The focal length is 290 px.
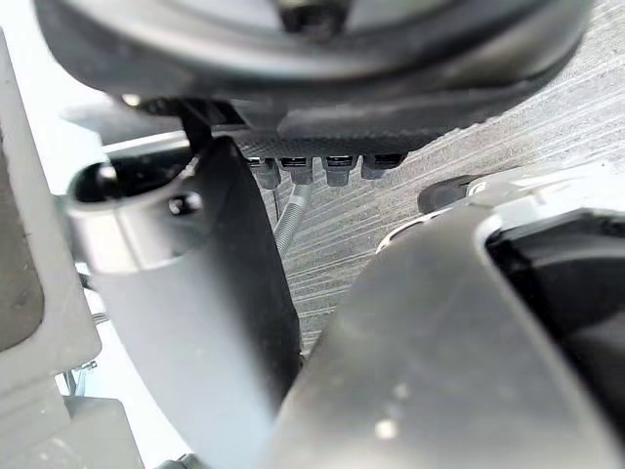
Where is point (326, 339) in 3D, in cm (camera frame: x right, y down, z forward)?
(0.2, 2.4, 6.9)

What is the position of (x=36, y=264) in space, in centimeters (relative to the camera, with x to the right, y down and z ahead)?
(-20.0, 1.7, 20.9)

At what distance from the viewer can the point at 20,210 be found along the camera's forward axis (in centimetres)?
20.8

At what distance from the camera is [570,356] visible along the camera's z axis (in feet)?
0.19

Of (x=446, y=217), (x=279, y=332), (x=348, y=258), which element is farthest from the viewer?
(x=348, y=258)

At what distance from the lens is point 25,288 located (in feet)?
0.64

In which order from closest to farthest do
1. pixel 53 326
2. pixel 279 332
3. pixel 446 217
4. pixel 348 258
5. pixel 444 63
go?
pixel 444 63 → pixel 279 332 → pixel 446 217 → pixel 53 326 → pixel 348 258

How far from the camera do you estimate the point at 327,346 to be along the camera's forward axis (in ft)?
0.22

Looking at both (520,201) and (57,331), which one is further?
(57,331)

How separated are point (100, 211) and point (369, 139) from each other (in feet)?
0.21

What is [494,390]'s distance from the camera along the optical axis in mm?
51

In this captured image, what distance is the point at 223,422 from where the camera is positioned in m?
0.06

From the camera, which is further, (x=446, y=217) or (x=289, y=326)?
(x=446, y=217)

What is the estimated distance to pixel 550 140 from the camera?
18.06 inches

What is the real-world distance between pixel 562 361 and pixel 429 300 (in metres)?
0.03

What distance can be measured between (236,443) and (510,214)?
0.10 m

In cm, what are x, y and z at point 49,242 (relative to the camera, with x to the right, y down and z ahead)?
(-20.4, 0.2, 22.3)

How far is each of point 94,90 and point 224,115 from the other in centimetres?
2.2

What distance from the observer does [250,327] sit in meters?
0.06

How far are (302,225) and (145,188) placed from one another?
71.9 cm

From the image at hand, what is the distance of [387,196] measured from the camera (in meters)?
0.63

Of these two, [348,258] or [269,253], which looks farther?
[348,258]
